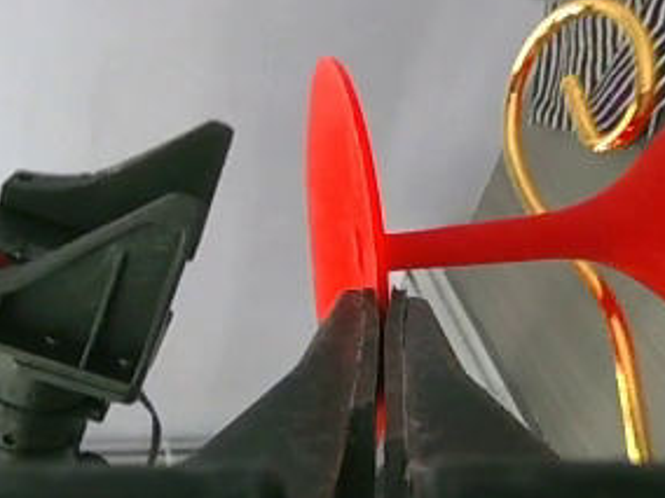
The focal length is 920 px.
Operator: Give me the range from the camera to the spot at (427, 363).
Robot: 107 millimeters
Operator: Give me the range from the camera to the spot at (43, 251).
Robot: 440 millimeters
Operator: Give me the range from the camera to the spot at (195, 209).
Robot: 358 millimeters
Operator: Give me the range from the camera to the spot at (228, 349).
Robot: 933 millimeters
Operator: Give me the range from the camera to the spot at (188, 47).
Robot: 719 millimeters
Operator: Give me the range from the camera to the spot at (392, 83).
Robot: 782 millimeters
